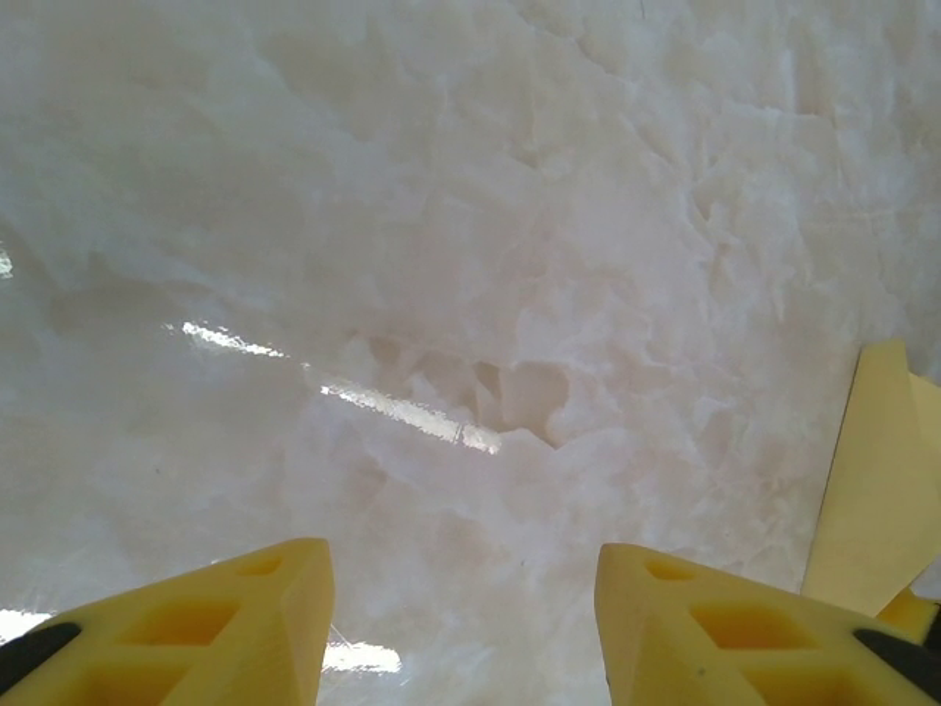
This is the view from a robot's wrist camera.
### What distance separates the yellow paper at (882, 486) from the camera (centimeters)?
28.2

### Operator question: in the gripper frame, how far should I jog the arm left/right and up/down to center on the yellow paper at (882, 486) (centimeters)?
20.6 right, 10.9 down

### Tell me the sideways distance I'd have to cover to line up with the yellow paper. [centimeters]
20.6 right

